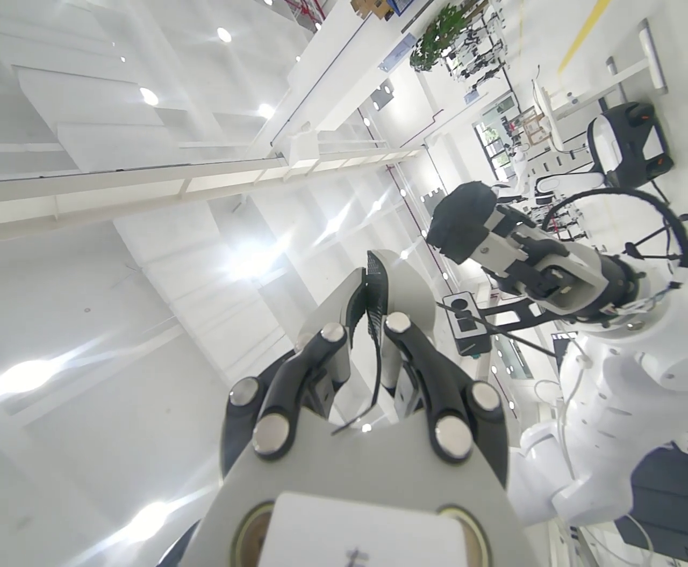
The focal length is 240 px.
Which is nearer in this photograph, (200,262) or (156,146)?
(156,146)

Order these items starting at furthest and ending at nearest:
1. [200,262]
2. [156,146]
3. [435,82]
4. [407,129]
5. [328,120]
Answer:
[407,129], [435,82], [328,120], [200,262], [156,146]

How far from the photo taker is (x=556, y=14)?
2.76 metres

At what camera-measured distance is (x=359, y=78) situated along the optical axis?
5309 millimetres

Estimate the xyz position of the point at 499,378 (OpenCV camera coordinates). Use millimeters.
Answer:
(4216, 3549, 7487)

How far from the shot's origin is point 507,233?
197mm

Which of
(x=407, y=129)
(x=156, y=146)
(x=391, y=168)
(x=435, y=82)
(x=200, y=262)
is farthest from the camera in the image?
(x=391, y=168)

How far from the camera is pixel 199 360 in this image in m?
5.09

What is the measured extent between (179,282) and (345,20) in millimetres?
6466

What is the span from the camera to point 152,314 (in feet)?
16.09

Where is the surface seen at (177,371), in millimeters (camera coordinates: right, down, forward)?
(-3803, 2170, 4867)

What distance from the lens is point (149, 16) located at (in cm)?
468.9

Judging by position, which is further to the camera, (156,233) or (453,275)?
(453,275)

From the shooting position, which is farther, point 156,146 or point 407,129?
point 407,129

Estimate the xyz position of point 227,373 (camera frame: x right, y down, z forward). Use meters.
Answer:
(-3.007, 2.377, 5.239)

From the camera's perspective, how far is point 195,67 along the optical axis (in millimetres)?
5393

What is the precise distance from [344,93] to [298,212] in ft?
10.32

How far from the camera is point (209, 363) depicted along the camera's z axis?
516.0 cm

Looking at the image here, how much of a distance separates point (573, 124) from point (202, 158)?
21.132 feet

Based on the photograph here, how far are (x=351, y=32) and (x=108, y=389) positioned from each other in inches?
327.65

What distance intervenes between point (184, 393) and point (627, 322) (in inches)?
257.11

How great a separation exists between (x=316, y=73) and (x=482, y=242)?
23.627ft

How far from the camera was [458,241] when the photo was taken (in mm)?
185
